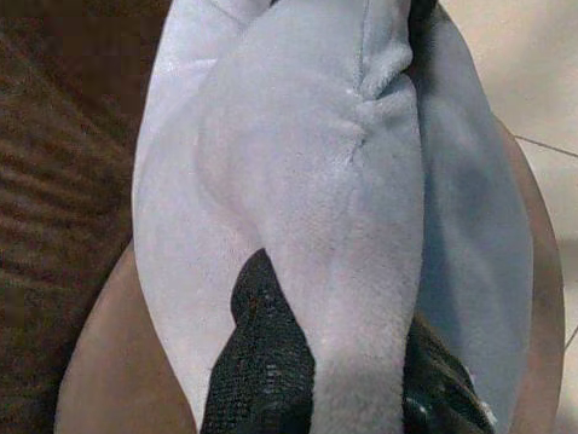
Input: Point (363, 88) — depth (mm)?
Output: 97 mm from the camera.
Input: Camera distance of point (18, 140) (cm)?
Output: Roughly 50.4 cm from the viewpoint.
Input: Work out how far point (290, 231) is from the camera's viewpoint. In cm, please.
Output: Close to 7.3 cm.
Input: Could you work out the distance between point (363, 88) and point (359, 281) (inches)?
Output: 1.8 in or so.
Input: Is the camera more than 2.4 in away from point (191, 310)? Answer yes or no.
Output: Yes.
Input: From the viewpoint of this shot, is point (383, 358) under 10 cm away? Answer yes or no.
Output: Yes.
